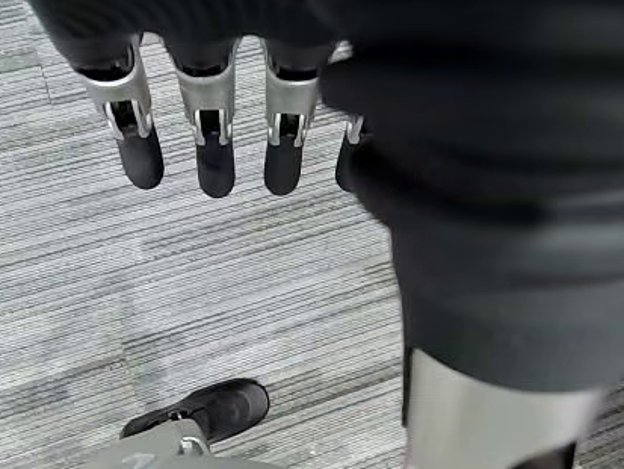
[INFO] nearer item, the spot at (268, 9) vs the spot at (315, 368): the spot at (268, 9)
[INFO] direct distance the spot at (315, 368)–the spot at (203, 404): 14.8 cm
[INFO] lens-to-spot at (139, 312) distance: 56.3 cm
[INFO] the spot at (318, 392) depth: 58.9 cm
